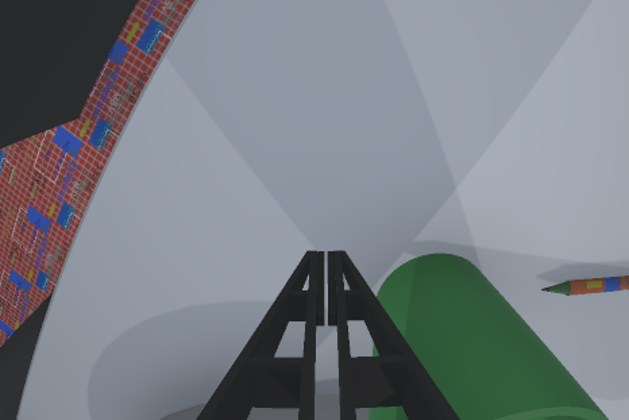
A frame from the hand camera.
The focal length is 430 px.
**How far do the fingertips need to slide left or right to match up with the pen, in mm?**
140 mm right

**Is my hand nearer to the cup or to the surface at x=31, y=385?**
the cup

**How far would the fingers have to move in a straight line to touch the surface at x=624, y=177, in mm?**
138 mm

**In this wrist-cam shot, should you move up or down to point straight at the pen?**
down

